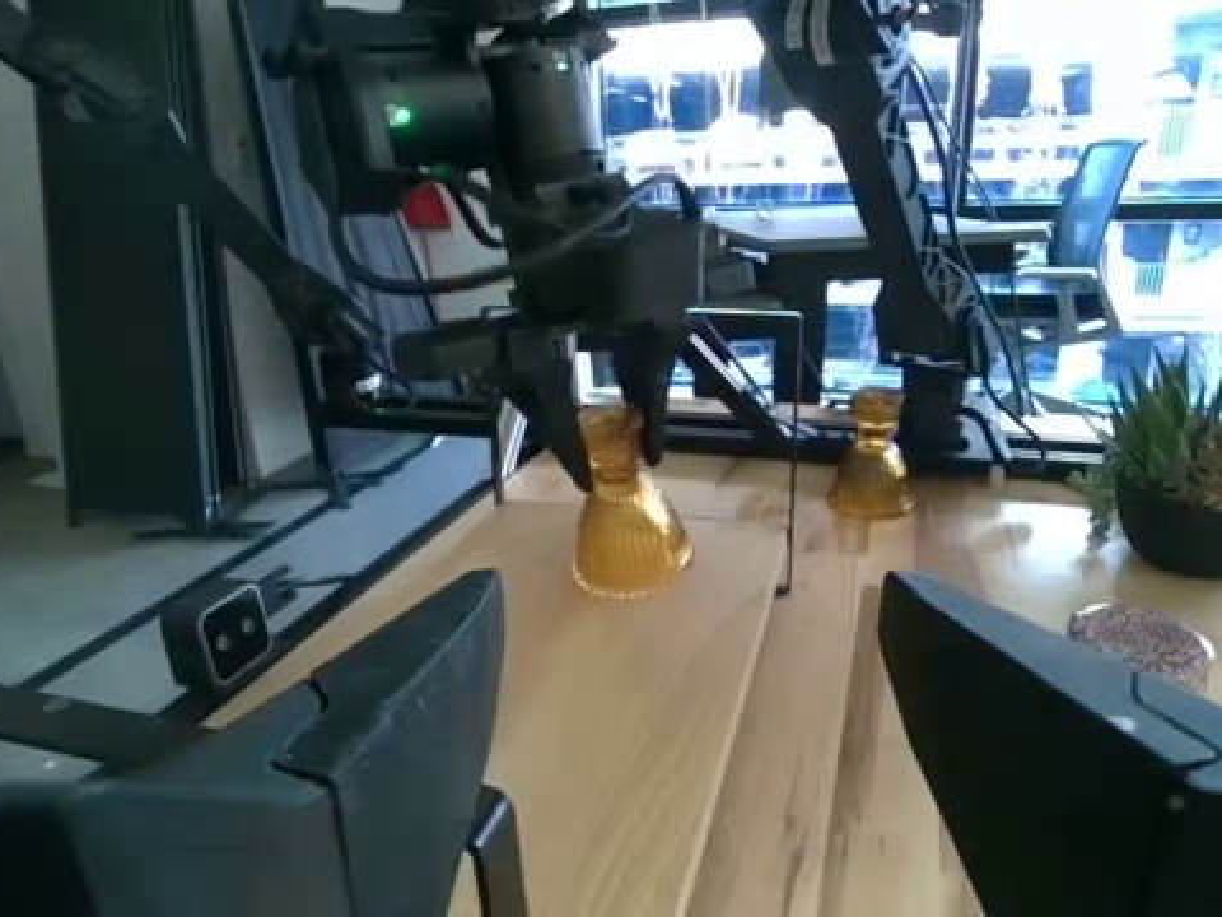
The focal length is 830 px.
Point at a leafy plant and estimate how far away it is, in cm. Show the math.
Position in the image: (1177, 449)
Edge pixels: (1164, 359), (1188, 502)
Size in the image = √((1188 − 1164)² + (502 − 359)²) = 145 px
Actual size ≈ 9.4 cm
Distance = focal length × actual size / size in the image = 830 × 9.4 / 145 = 53.8 cm
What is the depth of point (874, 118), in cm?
54.2
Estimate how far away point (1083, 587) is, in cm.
53.0
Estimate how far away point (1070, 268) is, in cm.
316.5
